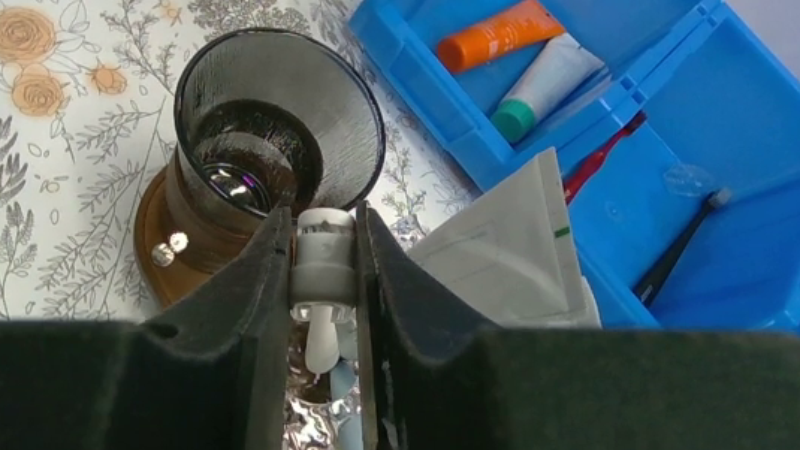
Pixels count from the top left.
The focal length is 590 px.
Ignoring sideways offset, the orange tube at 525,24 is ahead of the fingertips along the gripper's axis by thirty-one centimetres.
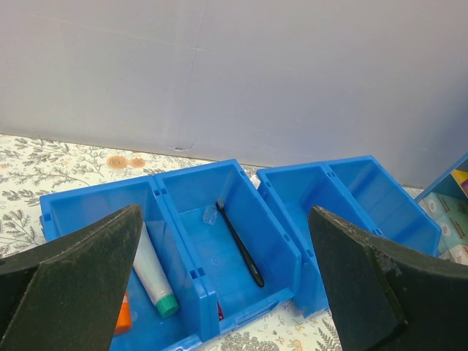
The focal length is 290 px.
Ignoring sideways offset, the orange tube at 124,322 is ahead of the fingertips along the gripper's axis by one centimetre.
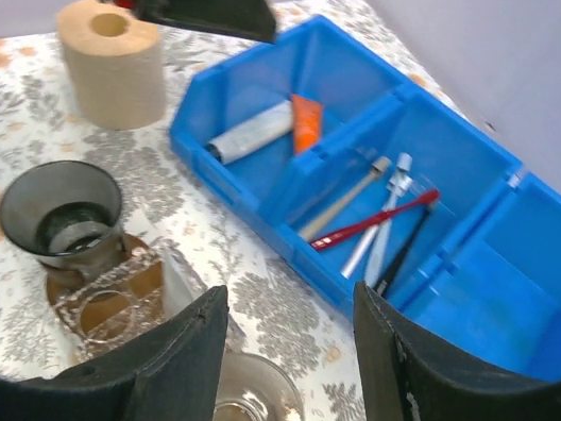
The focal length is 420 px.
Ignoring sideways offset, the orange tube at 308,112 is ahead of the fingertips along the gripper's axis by thirty-nine centimetres.
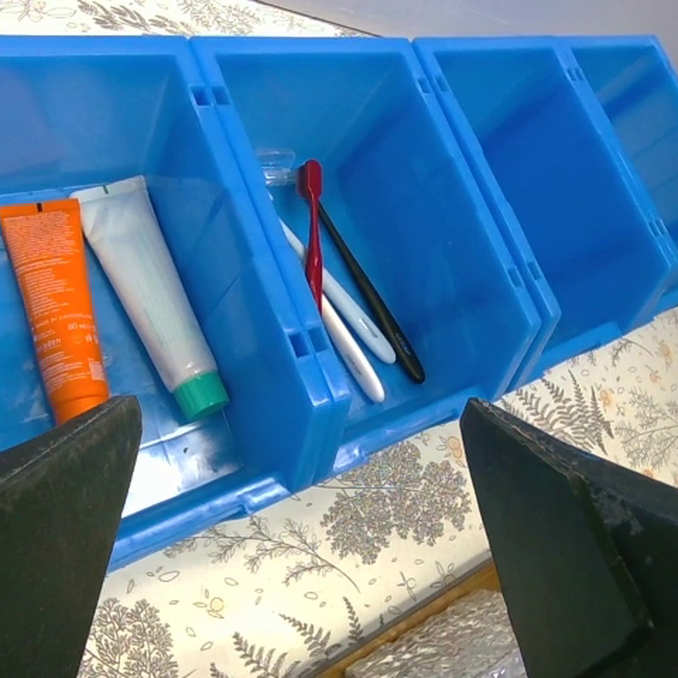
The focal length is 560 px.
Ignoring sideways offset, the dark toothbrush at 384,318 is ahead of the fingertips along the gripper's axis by nineteen centimetres.
